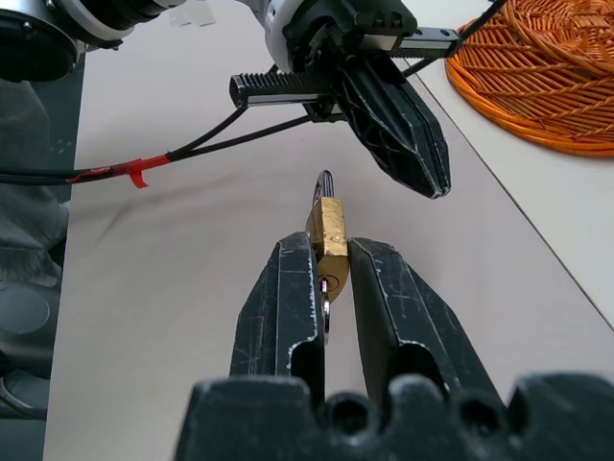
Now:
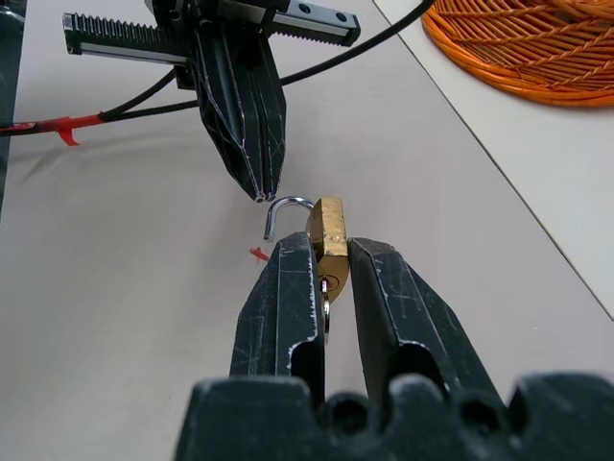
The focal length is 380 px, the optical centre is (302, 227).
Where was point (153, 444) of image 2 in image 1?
out of view
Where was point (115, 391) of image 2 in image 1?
[171, 426]
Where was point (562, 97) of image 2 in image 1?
[585, 147]
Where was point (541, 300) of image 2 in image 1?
[572, 348]
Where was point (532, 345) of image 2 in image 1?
hidden
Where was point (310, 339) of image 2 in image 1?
on the gripper
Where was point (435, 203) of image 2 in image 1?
[465, 250]
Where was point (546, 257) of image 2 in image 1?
[575, 306]
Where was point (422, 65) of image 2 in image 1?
[449, 115]
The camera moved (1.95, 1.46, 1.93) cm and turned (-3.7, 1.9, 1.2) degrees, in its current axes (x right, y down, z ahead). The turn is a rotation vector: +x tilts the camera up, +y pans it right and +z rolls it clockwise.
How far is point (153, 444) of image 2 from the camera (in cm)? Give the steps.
Same point in image 1: out of view, so can't triangulate
Estimated depth ≈ 19.0 cm
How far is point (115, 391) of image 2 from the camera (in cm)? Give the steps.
Same point in image 1: (171, 426)
Lens distortion: small
Corrected for the turn = (171, 426) rotated by (3.7, -1.9, -1.2) degrees = (165, 401)
Parallax in x = 165 − 115 = 50 px
Pixels from centre = 165 − 302 = -137 px
Depth = (focal length × move right − pixels from centre × move ahead) ÷ parallax = (380 × 1.95 − (-137) × 1.93) ÷ 50 = (741 − (-264.41)) ÷ 50 = 1005.41 ÷ 50 = 20.1 cm
